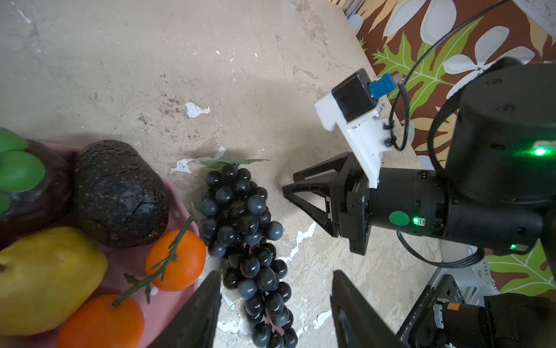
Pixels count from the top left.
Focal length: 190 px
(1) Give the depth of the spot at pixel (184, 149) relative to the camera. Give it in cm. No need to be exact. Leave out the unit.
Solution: 23
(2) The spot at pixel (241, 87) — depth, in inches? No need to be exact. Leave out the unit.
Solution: 12
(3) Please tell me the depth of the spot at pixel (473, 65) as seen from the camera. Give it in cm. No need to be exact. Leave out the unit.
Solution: 47
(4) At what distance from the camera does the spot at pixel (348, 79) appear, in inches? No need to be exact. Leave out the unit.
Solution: 6
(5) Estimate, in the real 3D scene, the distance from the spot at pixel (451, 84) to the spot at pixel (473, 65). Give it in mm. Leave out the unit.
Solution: 50
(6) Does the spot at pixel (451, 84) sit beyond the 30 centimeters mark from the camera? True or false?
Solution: True
